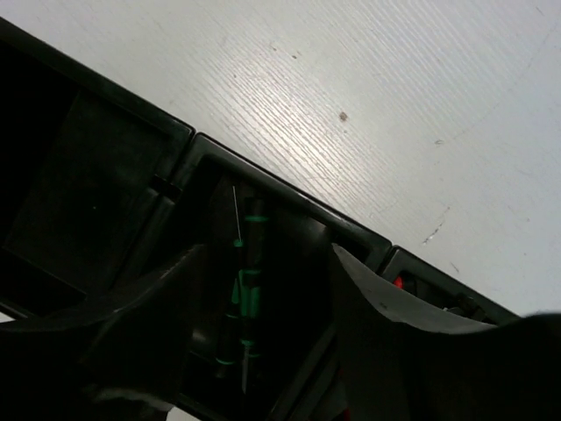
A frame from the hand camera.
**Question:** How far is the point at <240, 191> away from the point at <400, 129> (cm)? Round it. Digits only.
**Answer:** 13

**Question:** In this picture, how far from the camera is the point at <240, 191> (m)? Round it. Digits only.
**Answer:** 0.26

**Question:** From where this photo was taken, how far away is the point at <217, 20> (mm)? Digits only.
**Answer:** 247

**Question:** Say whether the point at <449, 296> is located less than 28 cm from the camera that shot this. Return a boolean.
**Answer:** true

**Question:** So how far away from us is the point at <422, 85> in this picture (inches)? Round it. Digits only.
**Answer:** 10

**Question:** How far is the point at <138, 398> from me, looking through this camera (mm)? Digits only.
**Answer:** 81

